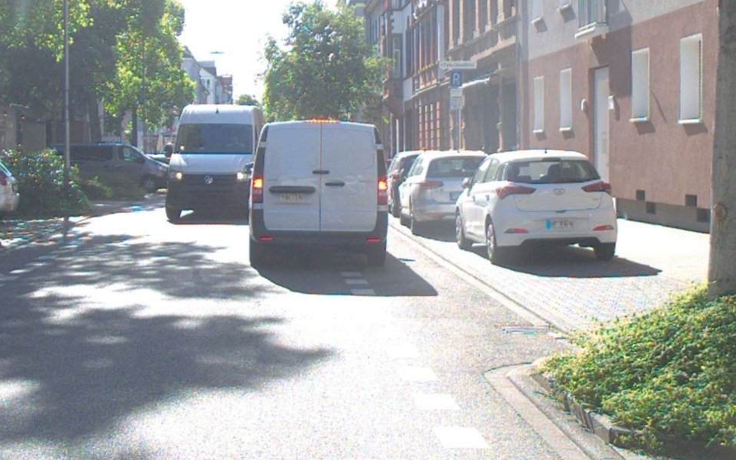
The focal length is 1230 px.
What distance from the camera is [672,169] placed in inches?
885

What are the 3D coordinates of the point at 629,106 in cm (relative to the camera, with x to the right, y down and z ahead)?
(525, -237, 2496)

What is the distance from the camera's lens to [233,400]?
780cm

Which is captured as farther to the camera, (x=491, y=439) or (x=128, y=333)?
(x=128, y=333)

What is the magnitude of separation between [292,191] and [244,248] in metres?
3.58

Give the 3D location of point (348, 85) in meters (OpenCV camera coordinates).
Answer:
(-0.87, -6.07, 54.07)

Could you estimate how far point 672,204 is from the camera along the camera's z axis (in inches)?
913

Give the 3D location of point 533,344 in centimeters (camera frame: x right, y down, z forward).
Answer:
(138, 91, 1042)

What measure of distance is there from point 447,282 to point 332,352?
520cm

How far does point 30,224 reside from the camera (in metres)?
26.9

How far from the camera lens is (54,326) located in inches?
436

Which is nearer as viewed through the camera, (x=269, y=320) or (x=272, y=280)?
(x=269, y=320)

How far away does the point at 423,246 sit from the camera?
2065 centimetres

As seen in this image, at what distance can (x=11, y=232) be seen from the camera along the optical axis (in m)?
24.4

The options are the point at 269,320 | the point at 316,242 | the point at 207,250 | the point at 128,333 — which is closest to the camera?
the point at 128,333

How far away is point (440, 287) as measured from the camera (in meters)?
14.4

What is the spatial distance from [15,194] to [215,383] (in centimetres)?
1968

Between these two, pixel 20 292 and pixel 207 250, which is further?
pixel 207 250

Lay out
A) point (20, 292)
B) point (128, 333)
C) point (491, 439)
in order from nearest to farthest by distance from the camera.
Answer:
point (491, 439), point (128, 333), point (20, 292)

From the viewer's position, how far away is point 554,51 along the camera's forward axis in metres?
31.1

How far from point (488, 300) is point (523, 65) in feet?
72.9

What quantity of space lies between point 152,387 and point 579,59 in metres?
22.2

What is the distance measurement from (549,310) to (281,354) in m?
3.84
